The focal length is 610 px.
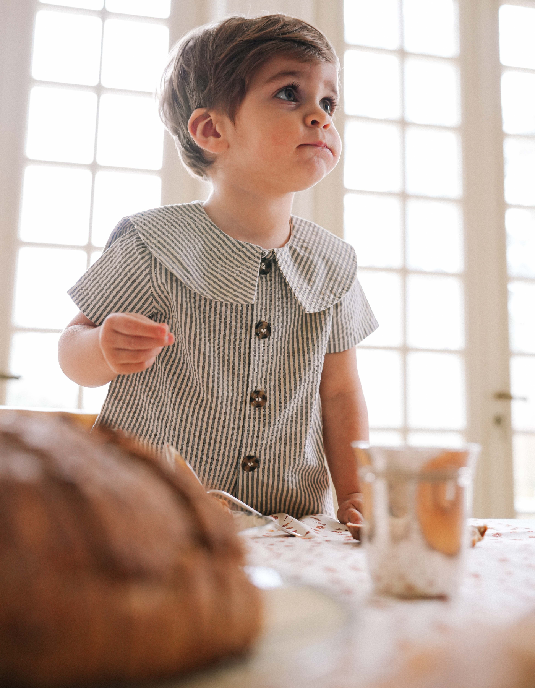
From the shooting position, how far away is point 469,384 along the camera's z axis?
2250 millimetres

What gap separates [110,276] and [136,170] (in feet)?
4.64

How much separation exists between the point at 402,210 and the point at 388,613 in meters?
2.23

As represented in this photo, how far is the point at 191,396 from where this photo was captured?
822mm

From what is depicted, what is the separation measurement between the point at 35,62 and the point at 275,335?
1.76m

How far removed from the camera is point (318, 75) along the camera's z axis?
906mm

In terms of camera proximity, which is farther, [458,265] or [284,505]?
[458,265]

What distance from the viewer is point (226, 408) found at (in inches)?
31.9

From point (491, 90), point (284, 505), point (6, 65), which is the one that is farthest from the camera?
point (491, 90)

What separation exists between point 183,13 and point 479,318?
1543mm

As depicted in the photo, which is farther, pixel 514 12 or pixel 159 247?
pixel 514 12

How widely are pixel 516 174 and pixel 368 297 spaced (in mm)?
816

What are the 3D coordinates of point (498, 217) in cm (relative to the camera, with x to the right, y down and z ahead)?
(89, -49, 235)

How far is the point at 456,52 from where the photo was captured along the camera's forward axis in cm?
240

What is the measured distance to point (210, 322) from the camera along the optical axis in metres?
0.83

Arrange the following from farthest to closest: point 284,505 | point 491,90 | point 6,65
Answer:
point 491,90, point 6,65, point 284,505

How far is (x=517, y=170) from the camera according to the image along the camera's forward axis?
2428 mm

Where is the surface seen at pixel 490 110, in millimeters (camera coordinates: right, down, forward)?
(881, -922, 2402)

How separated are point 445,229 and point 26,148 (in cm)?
154

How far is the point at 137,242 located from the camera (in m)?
0.82

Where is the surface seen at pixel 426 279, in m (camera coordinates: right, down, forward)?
(0.60, -0.24, 2.30)

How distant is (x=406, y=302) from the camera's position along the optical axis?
2.27m

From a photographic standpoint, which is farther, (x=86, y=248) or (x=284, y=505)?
(x=86, y=248)
